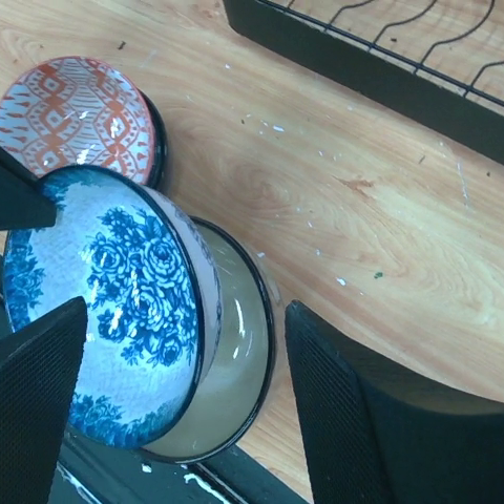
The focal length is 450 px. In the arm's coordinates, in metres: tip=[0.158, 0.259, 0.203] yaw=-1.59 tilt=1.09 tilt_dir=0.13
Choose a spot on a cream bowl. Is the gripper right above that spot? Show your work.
Cream bowl: pixel (238, 336)
Where the gripper would land: (194, 311)
Error right in the image ≈ 0.002 m
Error up in the image ≈ -0.008 m
Image right, in the arm's axes = (cos(yaw), sin(yaw)) = (cos(-1.59), sin(-1.59)) = (-0.019, -1.000)
Image up, in the arm's axes = (-sin(yaw), cos(yaw)) = (1.000, -0.019)
Move = error right × image right + error up × image up = 0.002 × (-0.019, -1.000) + (-0.008) × (1.000, -0.019) = (-0.008, -0.002) m
Target = tip + move = (0.158, 0.259) + (-0.008, -0.002) = (0.150, 0.257) m
Distance to move = √((-0.008)² + (-0.002)²) = 0.008 m
Lined up (within 0.02 m)? 0.008 < 0.02, so yes
